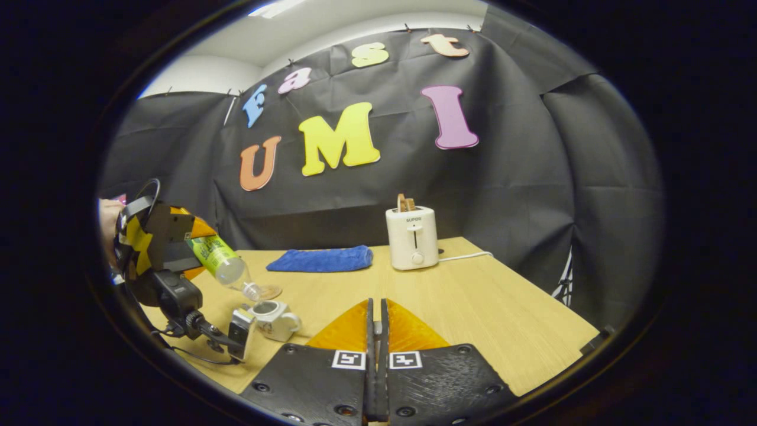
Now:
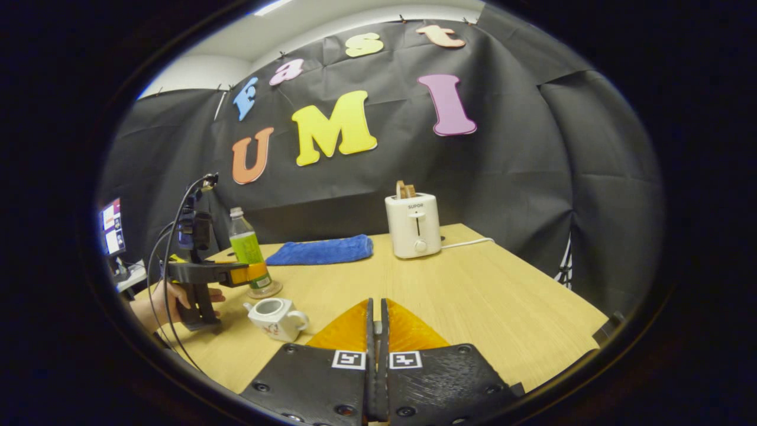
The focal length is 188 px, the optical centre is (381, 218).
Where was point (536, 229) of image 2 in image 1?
[536, 243]
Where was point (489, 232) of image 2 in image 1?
[489, 246]
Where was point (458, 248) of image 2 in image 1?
[456, 261]
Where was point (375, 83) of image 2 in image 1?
[380, 94]
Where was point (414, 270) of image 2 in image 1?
[410, 281]
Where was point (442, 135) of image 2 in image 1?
[444, 149]
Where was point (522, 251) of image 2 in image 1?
[521, 265]
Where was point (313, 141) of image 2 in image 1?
[318, 152]
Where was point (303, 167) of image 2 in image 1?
[308, 177]
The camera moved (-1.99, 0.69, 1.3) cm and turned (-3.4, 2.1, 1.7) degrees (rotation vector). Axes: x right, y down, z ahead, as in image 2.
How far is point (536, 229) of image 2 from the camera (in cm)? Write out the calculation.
Same point in image 1: (536, 243)
Lens distortion: too large to triangulate
Depth by eye: about 51.2 cm
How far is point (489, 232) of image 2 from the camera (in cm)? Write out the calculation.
Same point in image 1: (489, 246)
Lens distortion: too large to triangulate
Depth by eye: about 60.7 cm
